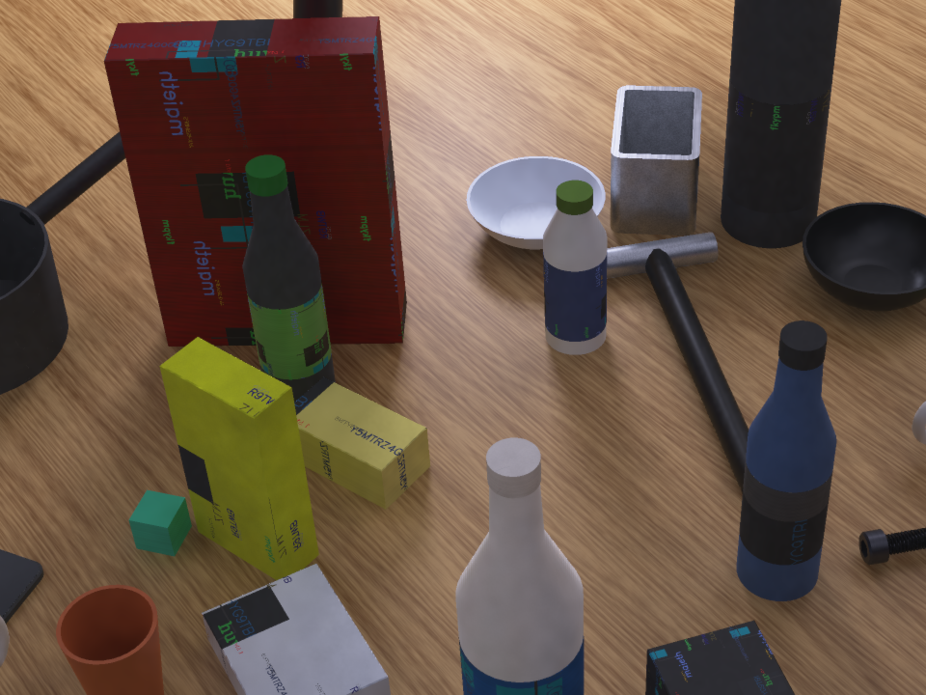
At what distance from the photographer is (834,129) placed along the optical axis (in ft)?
5.406

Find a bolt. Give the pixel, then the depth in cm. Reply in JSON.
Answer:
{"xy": [889, 543], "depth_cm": 122.0}

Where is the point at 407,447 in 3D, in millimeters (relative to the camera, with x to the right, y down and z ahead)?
(-43, 77, 1285)

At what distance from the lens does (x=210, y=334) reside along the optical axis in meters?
1.441

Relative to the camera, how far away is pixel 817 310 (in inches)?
56.91

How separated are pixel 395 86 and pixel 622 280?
1.306ft

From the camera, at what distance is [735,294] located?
1.467 metres

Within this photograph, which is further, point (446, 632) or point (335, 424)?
point (335, 424)

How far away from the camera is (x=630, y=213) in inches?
60.02

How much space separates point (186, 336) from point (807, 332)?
591mm

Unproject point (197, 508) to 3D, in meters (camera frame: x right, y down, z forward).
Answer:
(-0.202, 0.122, 1.264)

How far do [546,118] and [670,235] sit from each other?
22.8 centimetres

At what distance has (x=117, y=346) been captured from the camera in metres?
1.458

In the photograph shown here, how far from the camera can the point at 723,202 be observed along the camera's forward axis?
1.524 meters

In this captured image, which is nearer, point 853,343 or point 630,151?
point 853,343

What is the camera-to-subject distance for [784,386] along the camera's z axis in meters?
1.092

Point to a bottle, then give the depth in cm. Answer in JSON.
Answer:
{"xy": [284, 285], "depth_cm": 128.9}

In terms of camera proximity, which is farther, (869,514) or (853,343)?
(853,343)

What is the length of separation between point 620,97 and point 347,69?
15.03 inches
